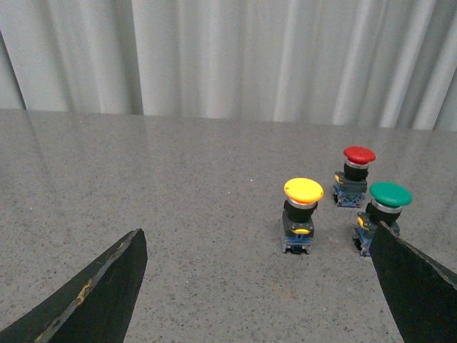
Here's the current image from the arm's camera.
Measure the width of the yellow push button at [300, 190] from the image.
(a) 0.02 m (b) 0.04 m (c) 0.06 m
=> b
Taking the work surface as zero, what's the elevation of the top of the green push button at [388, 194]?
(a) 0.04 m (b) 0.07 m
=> b
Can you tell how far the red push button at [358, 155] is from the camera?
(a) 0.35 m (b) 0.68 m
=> a
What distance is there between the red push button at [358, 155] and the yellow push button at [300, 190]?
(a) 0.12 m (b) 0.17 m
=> a
